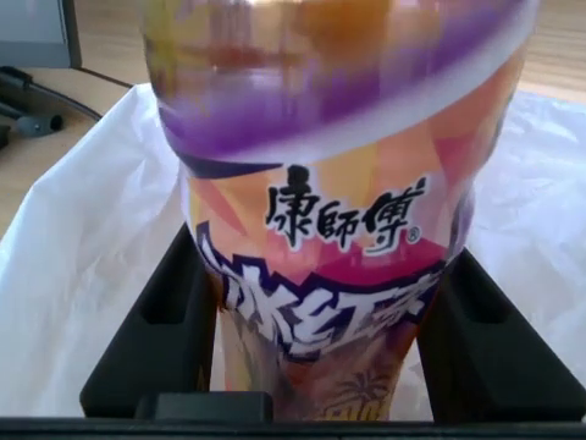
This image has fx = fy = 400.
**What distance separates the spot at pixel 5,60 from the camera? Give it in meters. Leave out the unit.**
0.264

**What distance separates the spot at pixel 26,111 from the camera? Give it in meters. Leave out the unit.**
0.421

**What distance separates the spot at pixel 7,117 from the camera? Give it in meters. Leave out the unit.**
0.435

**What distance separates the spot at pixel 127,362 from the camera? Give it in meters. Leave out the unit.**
0.070

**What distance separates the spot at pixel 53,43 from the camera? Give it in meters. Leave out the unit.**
0.261

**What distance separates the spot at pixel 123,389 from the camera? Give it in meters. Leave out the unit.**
0.065

